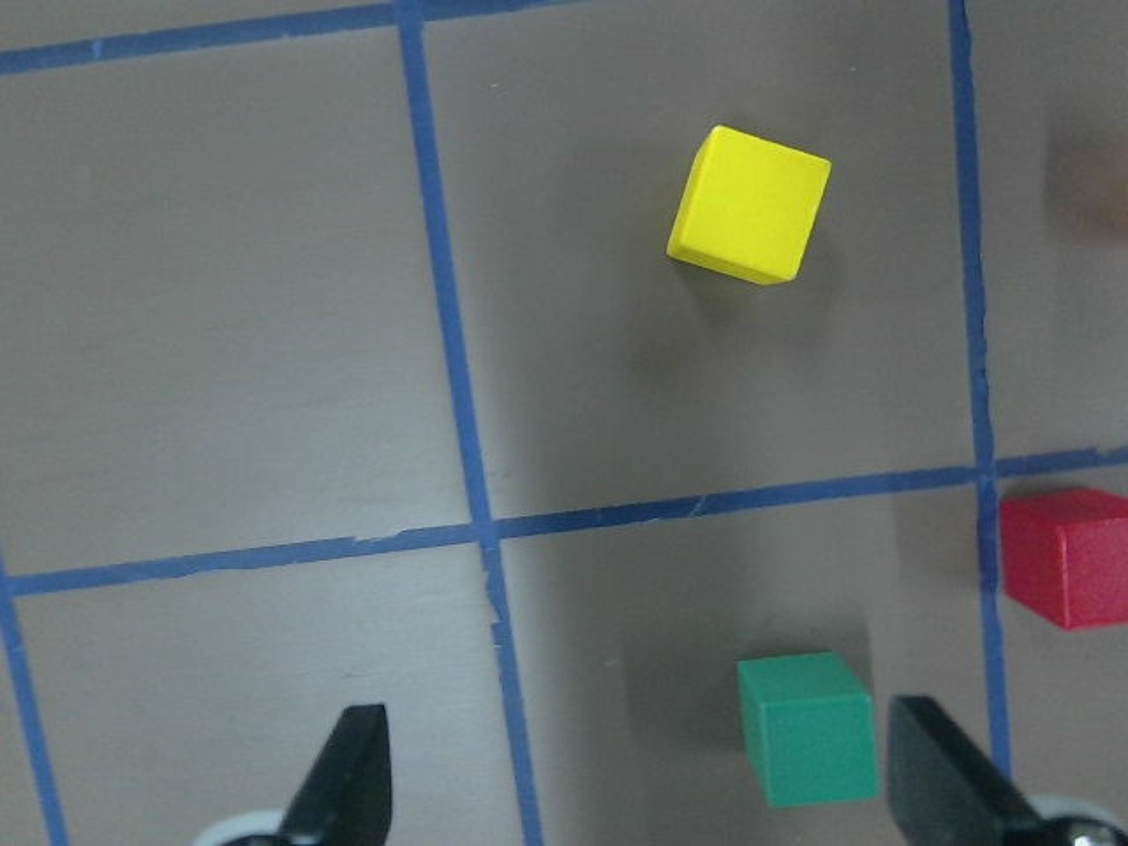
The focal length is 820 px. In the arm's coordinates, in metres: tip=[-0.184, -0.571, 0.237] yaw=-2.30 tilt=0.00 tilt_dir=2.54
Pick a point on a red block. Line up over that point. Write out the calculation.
Red block: pixel (1063, 538)
Spot straight below the gripper: (594, 490)
Offset right in the image ~ 0.203 m
Offset up in the image ~ -0.016 m
Image right, in the arm's axes = (cos(yaw), sin(yaw)) = (cos(-2.30), sin(-2.30)) = (-0.666, -0.746)
Image up, in the arm's axes = (-sin(yaw), cos(yaw)) = (0.746, -0.666)
Move = offset right * image right + offset up * image up = 0.203 * (-0.666, -0.746) + (-0.016) * (0.746, -0.666) = (-0.147, -0.141) m
Goal = tip + move = (-0.184, -0.571) + (-0.147, -0.141) = (-0.331, -0.712) m
Length of the move = sqrt((-0.147)**2 + (-0.141)**2) = 0.204 m
Lined up to begin with (within 0.02 m)? 0.204 >= 0.02, so no
